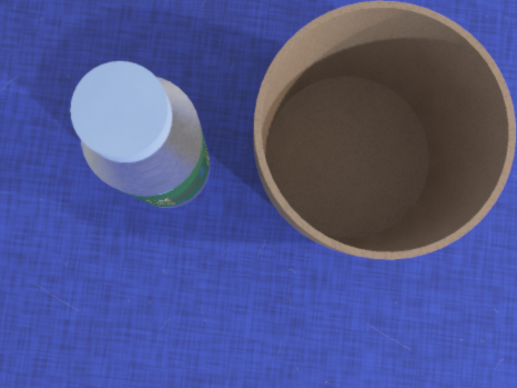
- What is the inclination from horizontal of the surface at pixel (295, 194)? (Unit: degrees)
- 0 deg
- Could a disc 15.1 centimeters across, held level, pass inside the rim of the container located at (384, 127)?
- no
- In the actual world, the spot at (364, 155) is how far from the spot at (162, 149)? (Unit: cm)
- 15.3 centimeters
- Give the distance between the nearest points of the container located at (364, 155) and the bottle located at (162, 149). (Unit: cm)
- 2.1 centimeters
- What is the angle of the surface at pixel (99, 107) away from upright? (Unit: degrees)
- 90 deg
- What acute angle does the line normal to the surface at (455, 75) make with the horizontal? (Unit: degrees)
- 3 deg
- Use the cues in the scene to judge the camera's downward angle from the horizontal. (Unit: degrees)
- 85 deg
